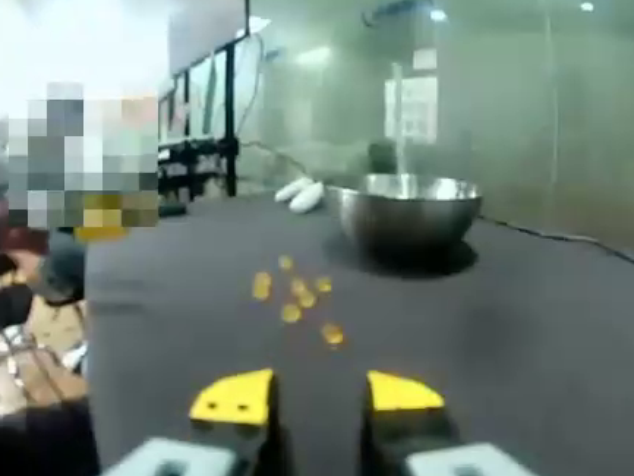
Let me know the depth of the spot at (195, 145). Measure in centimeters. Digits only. 81.4
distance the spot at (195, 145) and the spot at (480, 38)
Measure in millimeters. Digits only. 799
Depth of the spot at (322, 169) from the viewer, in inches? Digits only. 42.2
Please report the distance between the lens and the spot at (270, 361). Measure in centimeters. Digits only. 19.9
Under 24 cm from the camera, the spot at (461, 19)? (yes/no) No.
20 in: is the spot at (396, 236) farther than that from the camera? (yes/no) No.
